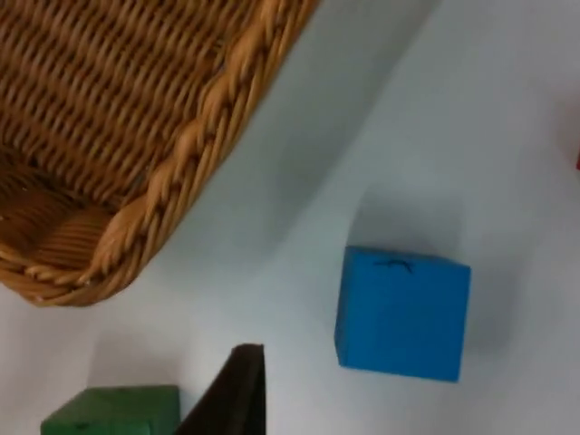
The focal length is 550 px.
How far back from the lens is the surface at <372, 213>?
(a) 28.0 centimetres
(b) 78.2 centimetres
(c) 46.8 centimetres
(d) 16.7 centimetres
a

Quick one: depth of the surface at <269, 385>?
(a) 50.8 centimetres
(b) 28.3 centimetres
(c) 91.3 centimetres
b

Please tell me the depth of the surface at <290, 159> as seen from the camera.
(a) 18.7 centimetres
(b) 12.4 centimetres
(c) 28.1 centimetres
c

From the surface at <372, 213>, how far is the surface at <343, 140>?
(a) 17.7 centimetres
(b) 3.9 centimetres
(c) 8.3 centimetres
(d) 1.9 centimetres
b

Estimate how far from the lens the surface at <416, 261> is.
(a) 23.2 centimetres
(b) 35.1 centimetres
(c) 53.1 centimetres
a

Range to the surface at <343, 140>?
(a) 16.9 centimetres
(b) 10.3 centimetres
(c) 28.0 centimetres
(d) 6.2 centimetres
c

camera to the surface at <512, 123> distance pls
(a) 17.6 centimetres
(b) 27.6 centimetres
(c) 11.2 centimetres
b

